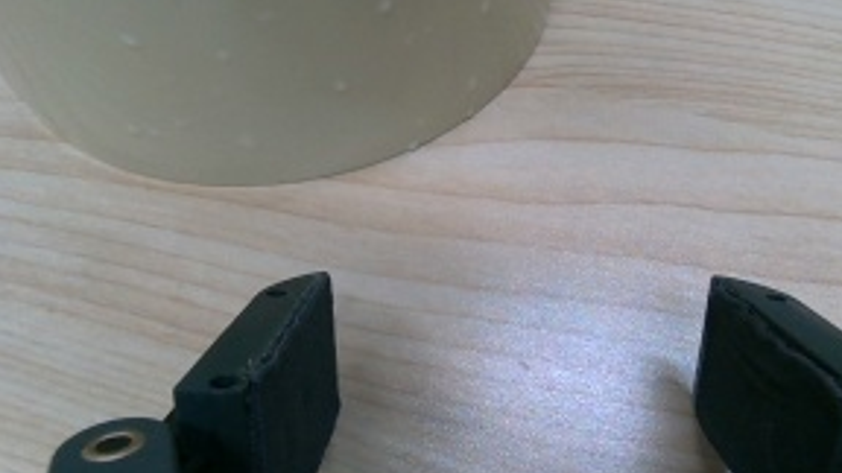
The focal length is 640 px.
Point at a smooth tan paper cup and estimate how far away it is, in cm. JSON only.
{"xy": [220, 65], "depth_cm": 9.9}
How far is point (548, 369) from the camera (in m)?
0.109
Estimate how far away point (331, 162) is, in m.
0.125
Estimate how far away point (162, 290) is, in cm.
11.6
